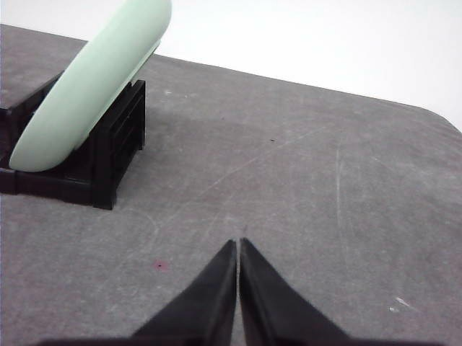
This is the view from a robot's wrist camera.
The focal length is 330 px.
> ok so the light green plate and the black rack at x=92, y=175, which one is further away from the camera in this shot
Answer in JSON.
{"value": "black rack"}
